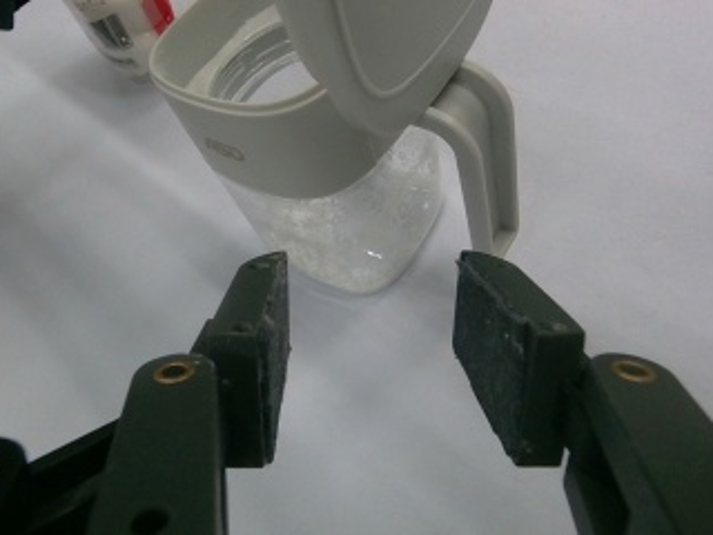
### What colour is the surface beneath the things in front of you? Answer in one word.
White

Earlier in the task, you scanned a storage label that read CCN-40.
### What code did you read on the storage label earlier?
CCN-40

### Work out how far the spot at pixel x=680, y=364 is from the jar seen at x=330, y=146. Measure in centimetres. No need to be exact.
14cm

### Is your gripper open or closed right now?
It is open

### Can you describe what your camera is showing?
Two dark gripper fingers are held apart in front of a clear container with a raised grey lid and a grey handle, with part of another item with red on it at the top left.

